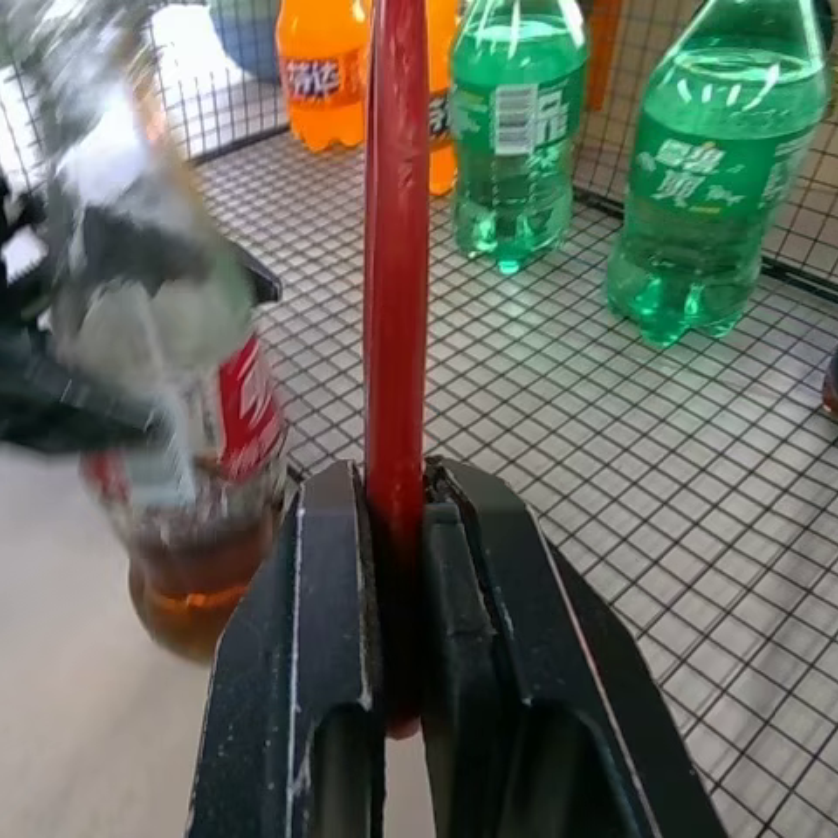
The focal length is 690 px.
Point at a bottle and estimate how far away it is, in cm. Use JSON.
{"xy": [737, 95], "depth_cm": 24.2}
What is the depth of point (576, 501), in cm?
25.0
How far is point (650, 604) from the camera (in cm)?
21.8
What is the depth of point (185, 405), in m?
0.159
